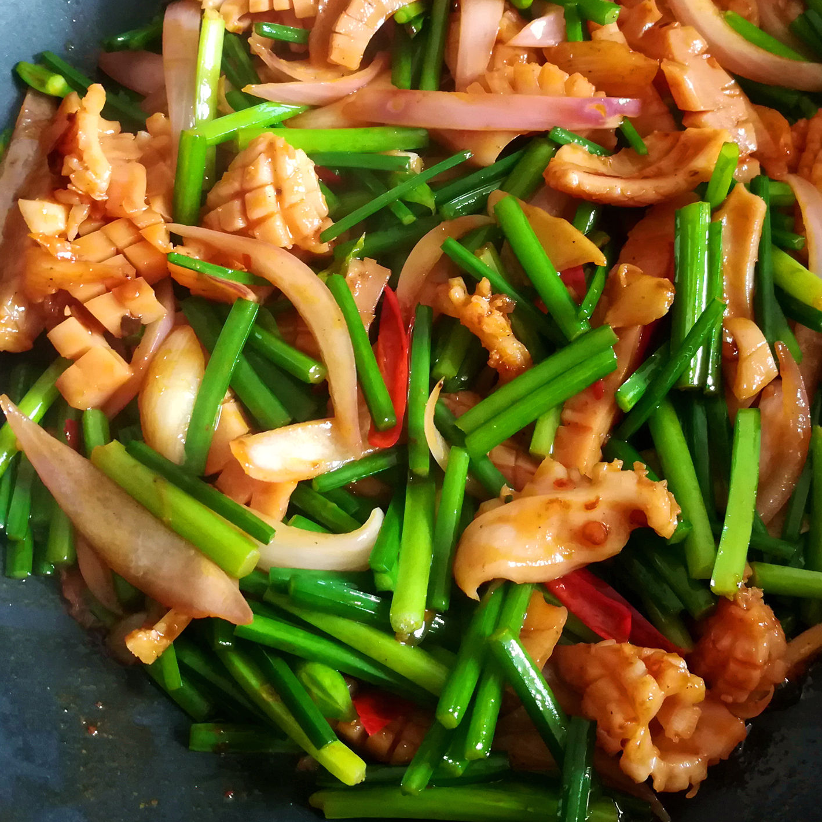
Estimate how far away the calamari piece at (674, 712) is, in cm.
24.8
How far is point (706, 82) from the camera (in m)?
0.285
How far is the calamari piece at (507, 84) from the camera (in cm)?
29.5
